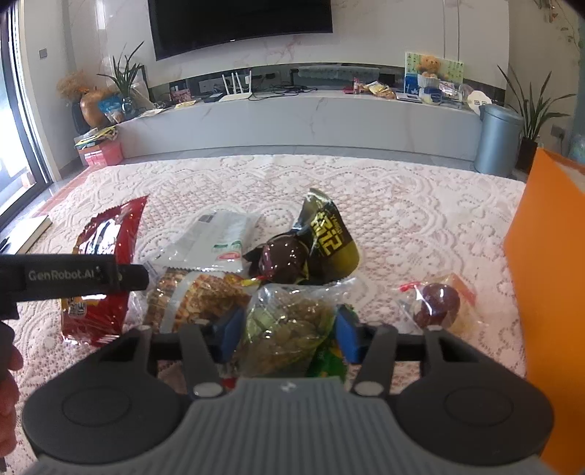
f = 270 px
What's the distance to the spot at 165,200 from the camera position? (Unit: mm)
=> 350 mm.
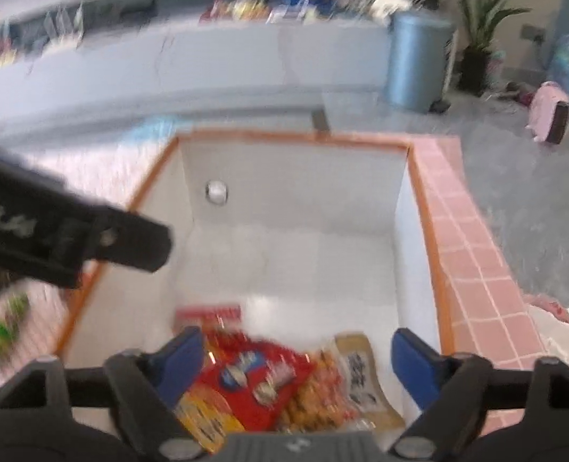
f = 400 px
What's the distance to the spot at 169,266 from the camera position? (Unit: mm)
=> 364 mm.
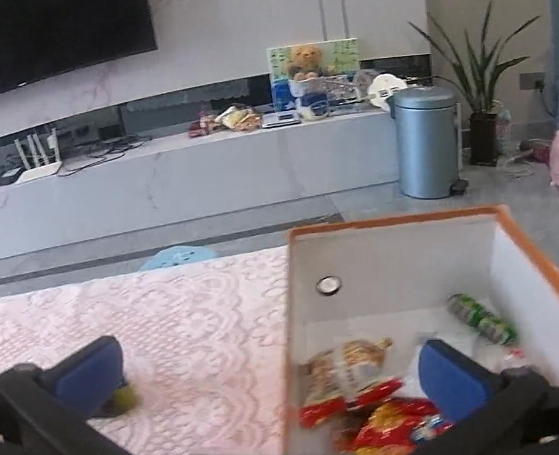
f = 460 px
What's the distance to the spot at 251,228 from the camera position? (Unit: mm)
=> 1721 mm.
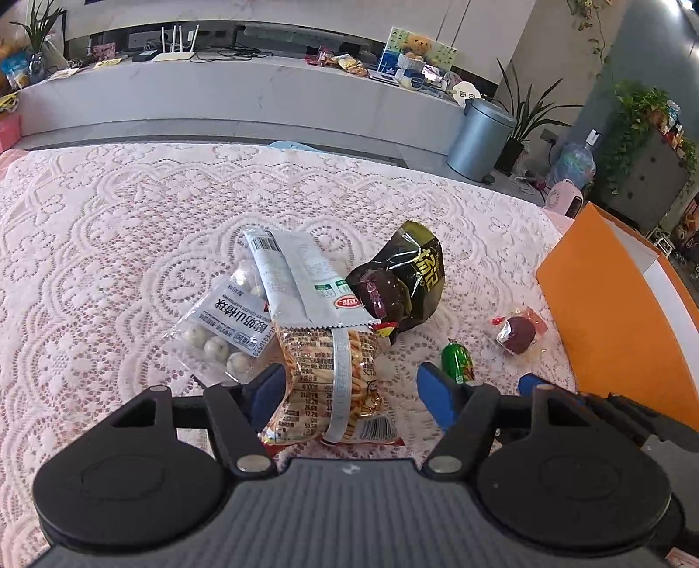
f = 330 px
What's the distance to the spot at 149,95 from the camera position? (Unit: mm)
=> 1117 mm.
